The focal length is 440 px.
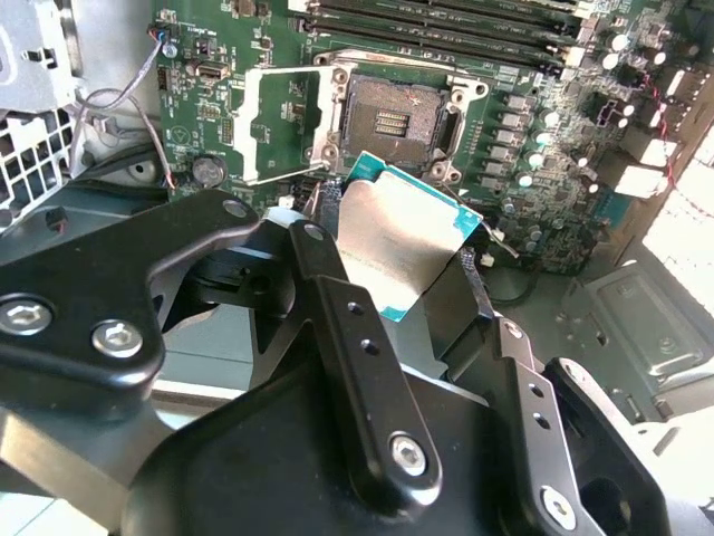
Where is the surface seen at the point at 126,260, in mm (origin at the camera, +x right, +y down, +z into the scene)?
(-41, -1, 78)

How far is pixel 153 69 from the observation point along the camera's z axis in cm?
27.0

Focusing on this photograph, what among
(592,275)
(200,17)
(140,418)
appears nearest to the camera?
(140,418)

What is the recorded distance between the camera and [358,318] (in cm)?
8.3

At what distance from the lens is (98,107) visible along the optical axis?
269 mm

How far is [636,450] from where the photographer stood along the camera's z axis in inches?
3.62

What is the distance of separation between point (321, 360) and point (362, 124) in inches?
8.57

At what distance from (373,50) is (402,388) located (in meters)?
0.23

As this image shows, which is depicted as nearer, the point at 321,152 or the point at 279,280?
the point at 279,280

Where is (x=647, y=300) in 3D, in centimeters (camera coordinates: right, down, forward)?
(16.2, 2.0, 24.3)

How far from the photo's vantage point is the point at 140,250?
8.1 centimetres

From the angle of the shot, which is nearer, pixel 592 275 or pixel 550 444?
pixel 550 444

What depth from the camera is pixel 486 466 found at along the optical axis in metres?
0.07

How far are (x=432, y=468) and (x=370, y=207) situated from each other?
9.4cm

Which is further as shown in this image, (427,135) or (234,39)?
(427,135)

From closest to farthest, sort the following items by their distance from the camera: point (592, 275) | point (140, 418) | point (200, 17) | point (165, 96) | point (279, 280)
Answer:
point (140, 418) → point (279, 280) → point (200, 17) → point (165, 96) → point (592, 275)

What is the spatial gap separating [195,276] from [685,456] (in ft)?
0.79

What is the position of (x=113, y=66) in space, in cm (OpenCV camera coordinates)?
(-15.2, -12.5, 27.4)

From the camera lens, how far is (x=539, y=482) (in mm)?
67

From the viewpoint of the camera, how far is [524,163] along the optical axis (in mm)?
283

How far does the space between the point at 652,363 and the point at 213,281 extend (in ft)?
0.72

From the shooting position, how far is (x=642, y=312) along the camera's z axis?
0.24 meters

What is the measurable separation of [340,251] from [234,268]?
0.158 feet
